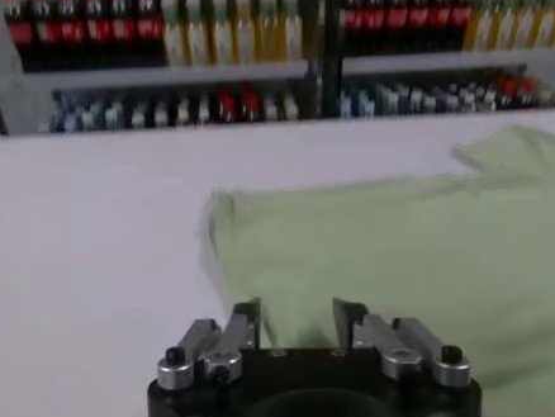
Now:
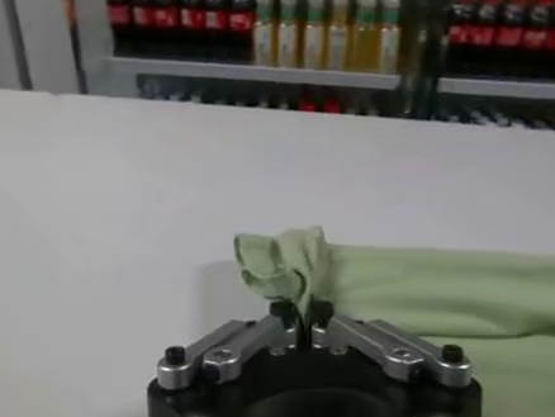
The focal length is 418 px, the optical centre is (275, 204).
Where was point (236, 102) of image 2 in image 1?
[157, 105]
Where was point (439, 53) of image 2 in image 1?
[338, 37]
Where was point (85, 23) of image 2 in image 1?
out of view
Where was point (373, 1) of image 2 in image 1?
out of view
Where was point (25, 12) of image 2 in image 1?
out of view
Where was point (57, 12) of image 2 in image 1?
out of view
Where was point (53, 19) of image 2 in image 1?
out of view
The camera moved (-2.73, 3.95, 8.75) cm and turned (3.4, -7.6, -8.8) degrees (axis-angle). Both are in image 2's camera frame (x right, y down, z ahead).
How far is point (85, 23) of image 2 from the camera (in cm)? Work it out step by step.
Match in image 1: out of view, so can't triangulate
Estimated depth ≈ 117.9 cm
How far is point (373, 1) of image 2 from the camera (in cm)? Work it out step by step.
Match in image 1: out of view, so can't triangulate
Estimated depth ≈ 110.6 cm
